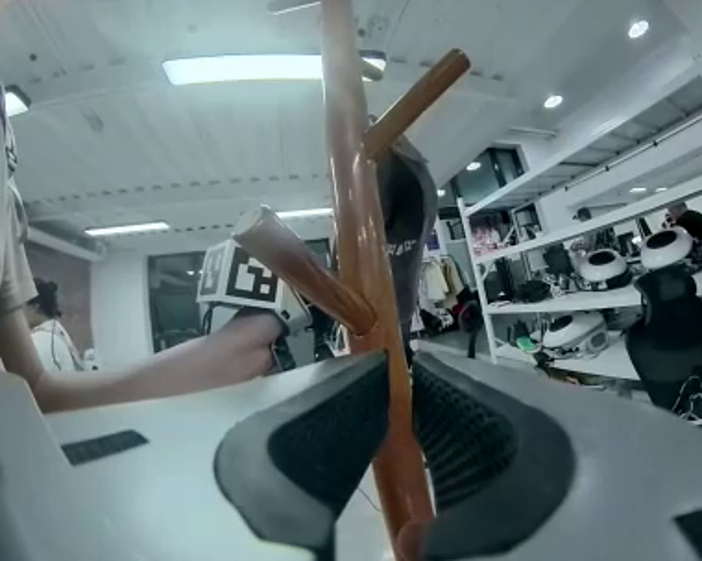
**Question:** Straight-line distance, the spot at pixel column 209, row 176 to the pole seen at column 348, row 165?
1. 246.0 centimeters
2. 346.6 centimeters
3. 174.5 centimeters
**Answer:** 2

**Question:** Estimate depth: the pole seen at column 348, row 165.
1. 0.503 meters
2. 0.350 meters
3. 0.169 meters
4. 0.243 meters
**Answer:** 3

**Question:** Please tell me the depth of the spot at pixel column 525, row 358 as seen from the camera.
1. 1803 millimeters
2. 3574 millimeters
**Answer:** 1

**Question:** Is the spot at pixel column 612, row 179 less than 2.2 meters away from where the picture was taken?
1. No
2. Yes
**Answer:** 1

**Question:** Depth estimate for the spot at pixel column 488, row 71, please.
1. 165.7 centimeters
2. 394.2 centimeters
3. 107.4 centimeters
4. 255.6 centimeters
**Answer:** 1

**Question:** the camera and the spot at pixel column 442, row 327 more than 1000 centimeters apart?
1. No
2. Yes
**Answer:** 1

